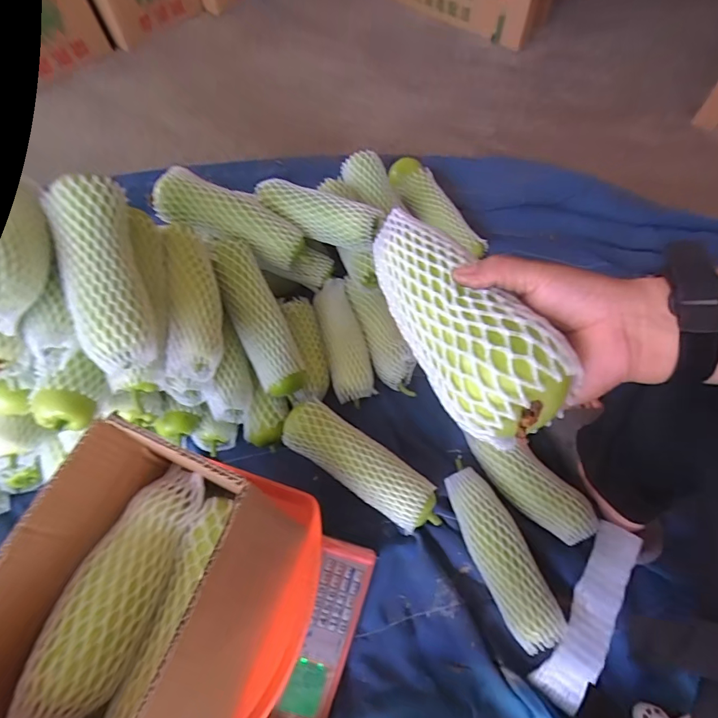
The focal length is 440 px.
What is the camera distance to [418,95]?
3.172 ft

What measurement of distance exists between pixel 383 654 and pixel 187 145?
3.733 feet

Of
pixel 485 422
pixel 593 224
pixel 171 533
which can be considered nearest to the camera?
pixel 485 422

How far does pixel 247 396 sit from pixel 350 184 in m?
0.43

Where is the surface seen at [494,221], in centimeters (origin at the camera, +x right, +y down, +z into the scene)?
(26.7, -26.9, 86.6)

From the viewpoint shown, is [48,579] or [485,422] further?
[48,579]

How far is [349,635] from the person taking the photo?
22.83 inches

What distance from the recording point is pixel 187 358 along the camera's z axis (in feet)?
1.87

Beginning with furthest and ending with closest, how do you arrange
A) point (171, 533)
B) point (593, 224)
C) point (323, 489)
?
1. point (593, 224)
2. point (323, 489)
3. point (171, 533)

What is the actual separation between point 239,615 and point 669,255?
2.830 feet

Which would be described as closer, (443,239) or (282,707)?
(443,239)

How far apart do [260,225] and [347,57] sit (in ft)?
1.99

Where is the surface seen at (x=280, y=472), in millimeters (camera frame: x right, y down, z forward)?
(-126, 181, 705)

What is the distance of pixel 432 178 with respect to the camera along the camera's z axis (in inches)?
33.60

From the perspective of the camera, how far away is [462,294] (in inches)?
11.74

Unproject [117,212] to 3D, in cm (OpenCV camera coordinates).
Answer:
(-29.3, -17.7, 53.4)

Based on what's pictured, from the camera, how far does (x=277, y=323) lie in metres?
0.67

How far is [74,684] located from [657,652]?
1.358 feet

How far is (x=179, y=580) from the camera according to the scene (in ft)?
1.32

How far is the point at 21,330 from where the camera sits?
49.7 centimetres

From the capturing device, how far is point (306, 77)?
43.03 inches

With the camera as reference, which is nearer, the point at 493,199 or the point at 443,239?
the point at 443,239

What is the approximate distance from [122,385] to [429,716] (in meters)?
0.56
